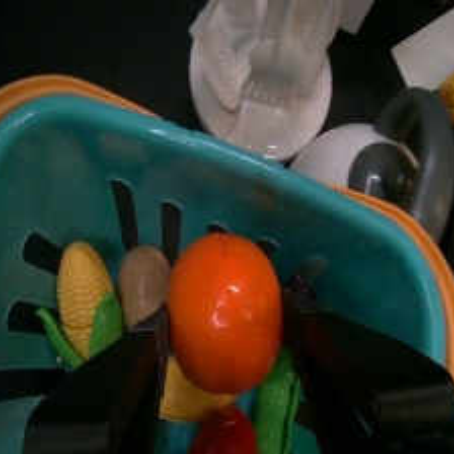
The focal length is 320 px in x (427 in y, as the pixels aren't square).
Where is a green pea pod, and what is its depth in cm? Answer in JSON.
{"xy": [276, 398], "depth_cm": 23.3}
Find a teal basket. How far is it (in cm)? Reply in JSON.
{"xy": [55, 171], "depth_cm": 16.9}
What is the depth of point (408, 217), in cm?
16.6
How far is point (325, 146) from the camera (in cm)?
24.4
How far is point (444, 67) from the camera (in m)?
0.311
